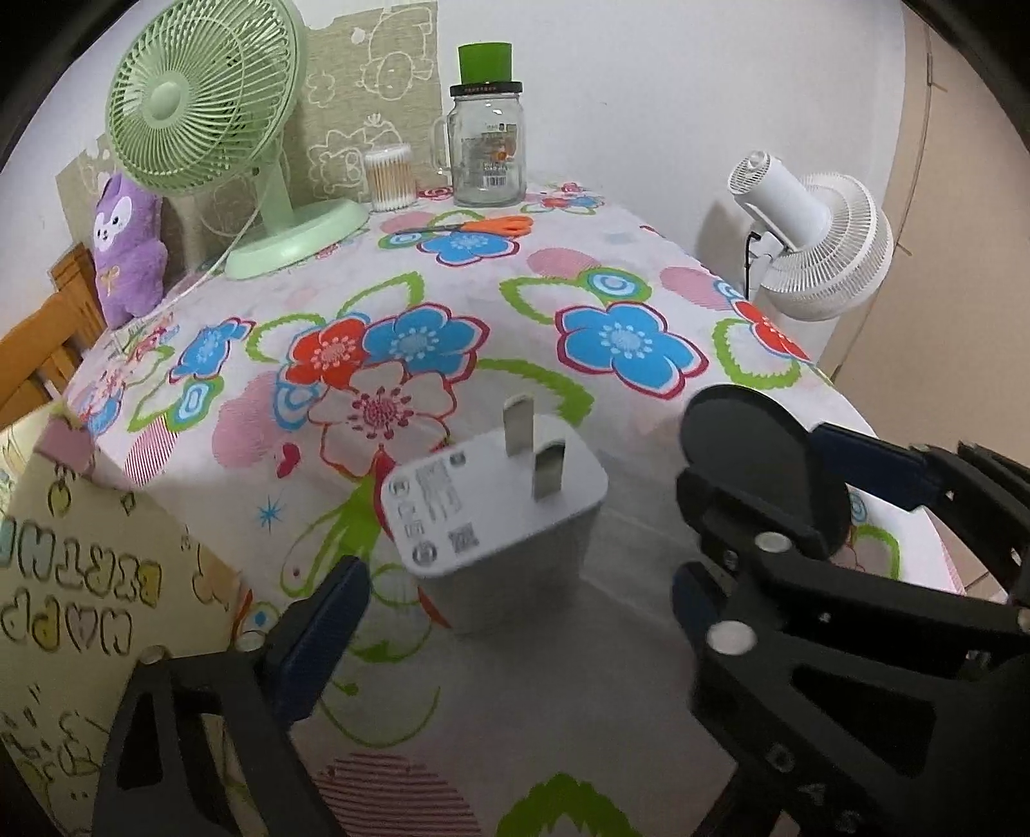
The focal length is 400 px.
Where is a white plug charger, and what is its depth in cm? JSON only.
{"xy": [496, 521], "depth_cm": 7.8}
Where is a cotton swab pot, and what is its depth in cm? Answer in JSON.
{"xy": [389, 178], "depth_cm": 35.2}
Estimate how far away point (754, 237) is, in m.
0.460
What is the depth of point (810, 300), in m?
0.437
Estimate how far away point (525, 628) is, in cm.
11.5
